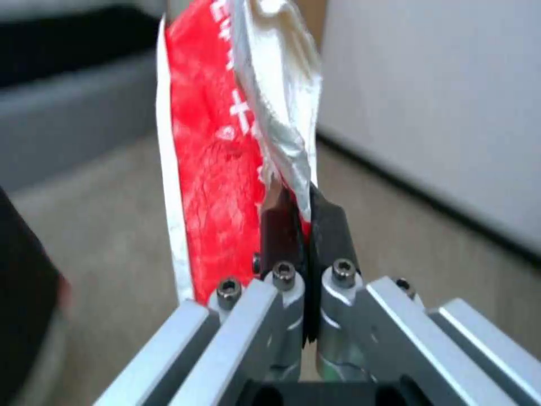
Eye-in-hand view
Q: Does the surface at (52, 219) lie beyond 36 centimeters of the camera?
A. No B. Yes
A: B
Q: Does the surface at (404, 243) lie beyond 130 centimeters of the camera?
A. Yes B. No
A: B
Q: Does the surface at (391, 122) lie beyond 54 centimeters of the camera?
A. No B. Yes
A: B
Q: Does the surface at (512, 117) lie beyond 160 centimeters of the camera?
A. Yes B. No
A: B
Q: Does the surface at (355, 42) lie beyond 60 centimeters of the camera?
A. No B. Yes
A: B
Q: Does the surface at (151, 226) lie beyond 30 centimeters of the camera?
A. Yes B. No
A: A
